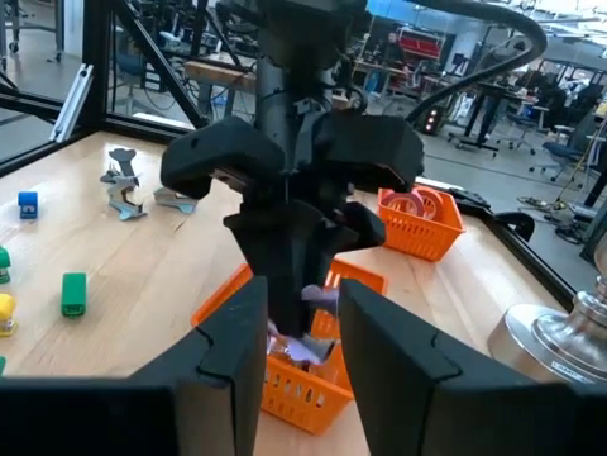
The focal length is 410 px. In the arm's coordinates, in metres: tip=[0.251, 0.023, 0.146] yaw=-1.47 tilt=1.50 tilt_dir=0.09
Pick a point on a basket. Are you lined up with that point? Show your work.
Basket: at (305, 399)
Going straight down, the gripper lands: below the picture
Gap right in the picture ≈ 0.038 m
Gap up in the picture ≈ 0.092 m
Picture right, in the arm's axes = (cos(yaw), sin(yaw)) = (cos(-1.47), sin(-1.47)) = (0.101, -0.995)
Picture up, in the arm's axes = (-sin(yaw), cos(yaw)) = (0.995, 0.101)
Move = gap right × picture right + gap up × picture up = 0.038 × (0.101, -0.995) + 0.092 × (0.995, 0.101) = (0.095, -0.029) m
Goal = tip + move = (0.251, 0.023) + (0.095, -0.029) = (0.346, -0.006) m
Distance to move = √(0.095² + (-0.029)²) = 0.099 m
Lined up (within 0.02 m)? 0.099 ≥ 0.02, so no
